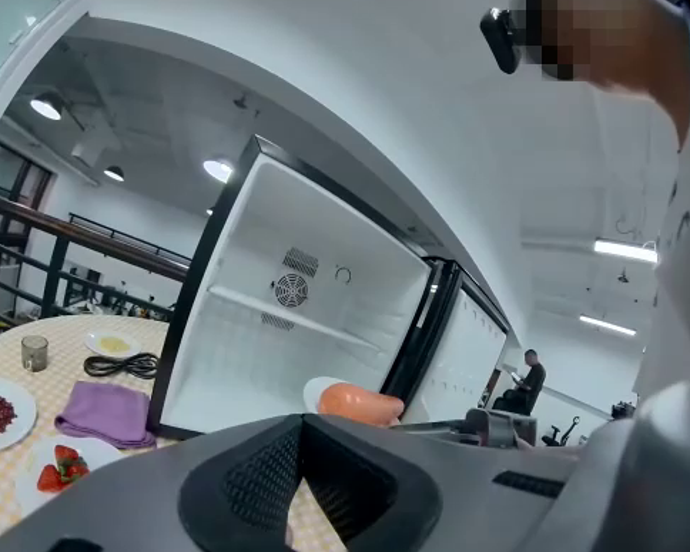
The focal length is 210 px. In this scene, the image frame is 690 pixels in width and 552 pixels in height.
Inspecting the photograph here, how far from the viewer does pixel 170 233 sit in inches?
160.36

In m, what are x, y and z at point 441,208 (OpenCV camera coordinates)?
(0.801, -0.564, 1.769)

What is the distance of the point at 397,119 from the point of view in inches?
57.88

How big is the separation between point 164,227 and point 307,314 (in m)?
5.465

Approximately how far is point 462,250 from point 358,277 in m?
1.923

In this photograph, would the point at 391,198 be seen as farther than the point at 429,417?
Yes

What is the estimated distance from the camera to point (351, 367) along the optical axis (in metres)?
0.473

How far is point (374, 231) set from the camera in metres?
0.365

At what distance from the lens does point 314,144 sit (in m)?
2.654

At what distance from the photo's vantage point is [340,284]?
1.839ft

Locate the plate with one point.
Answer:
(315, 391)

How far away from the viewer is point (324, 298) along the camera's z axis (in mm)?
537

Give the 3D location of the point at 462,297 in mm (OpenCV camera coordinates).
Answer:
(238, 37, 421)

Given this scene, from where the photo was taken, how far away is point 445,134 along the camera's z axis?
1819 mm

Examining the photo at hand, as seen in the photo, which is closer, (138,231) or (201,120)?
(201,120)

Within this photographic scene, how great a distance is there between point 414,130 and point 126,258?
204.1 centimetres

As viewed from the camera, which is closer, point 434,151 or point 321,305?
point 321,305

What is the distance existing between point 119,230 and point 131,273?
41.99 inches
